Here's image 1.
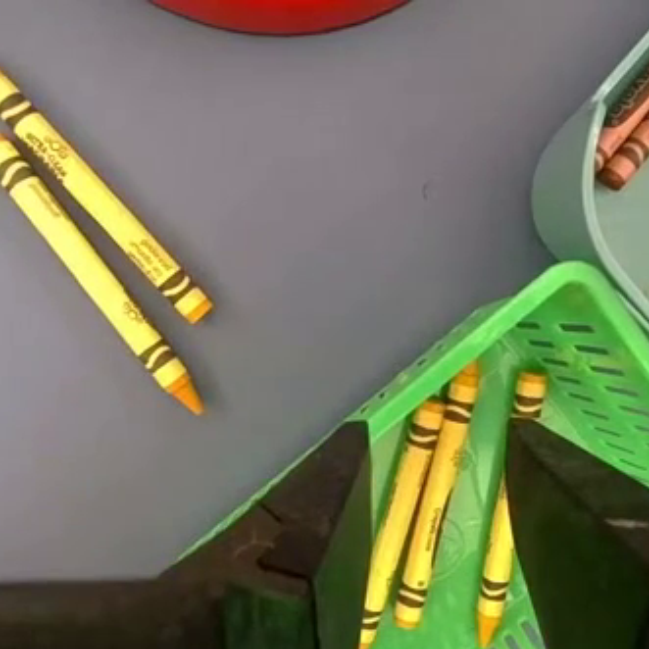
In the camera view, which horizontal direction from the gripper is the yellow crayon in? left
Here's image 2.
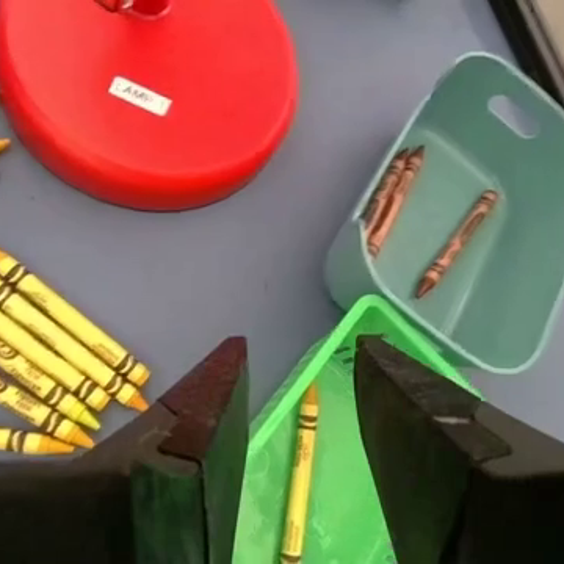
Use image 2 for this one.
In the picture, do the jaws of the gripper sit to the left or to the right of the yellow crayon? right
